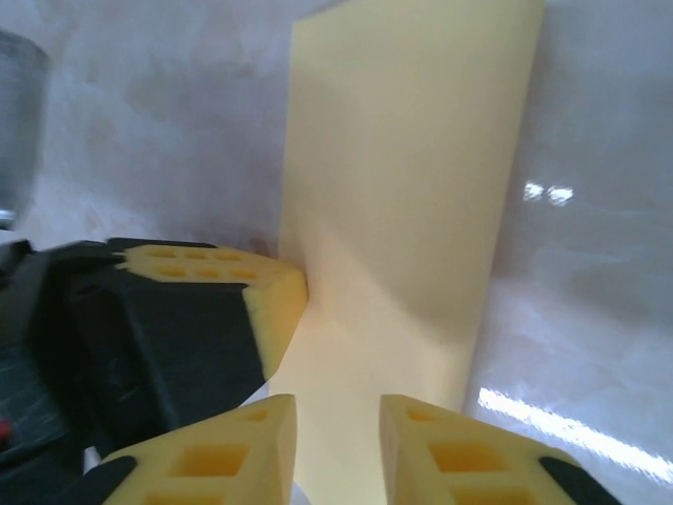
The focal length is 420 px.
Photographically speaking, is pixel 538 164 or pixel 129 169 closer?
pixel 538 164

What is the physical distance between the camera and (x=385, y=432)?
82 millimetres

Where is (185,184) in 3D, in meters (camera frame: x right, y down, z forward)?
(-0.069, -0.033, 0.188)

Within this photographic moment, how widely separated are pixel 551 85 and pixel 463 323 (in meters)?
0.07

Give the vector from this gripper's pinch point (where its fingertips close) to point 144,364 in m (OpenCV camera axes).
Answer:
(-0.050, -0.007, 0.013)

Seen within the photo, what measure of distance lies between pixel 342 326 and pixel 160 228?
0.356ft

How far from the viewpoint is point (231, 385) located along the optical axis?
0.12 meters

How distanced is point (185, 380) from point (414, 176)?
0.297 ft

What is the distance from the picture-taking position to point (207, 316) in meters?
0.11

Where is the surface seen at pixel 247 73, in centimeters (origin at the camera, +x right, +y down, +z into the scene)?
(-3.4, -7.1, 15.8)

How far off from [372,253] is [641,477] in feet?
0.33

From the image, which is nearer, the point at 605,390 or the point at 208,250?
the point at 605,390

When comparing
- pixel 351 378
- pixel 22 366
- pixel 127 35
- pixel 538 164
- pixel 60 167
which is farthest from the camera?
pixel 60 167

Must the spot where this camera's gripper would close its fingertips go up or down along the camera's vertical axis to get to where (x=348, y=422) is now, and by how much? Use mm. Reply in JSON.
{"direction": "down", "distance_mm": 30}

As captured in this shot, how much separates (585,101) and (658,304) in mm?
55

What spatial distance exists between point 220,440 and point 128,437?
0.06 meters

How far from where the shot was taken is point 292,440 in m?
0.09

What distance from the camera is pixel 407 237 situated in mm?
137

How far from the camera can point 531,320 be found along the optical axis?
12.1 centimetres

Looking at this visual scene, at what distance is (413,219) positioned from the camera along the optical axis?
0.13 metres

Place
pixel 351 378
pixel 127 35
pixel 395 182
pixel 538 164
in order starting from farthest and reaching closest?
pixel 127 35, pixel 351 378, pixel 395 182, pixel 538 164

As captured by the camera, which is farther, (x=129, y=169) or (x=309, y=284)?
(x=129, y=169)

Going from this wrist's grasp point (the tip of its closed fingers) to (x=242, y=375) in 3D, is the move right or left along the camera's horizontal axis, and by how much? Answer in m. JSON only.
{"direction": "left", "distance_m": 0.029}

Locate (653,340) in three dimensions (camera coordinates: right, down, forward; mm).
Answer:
(82, 22, 106)

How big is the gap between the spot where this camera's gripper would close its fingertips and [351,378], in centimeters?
6.7

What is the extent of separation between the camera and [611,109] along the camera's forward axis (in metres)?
0.10

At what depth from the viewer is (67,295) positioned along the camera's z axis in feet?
0.36
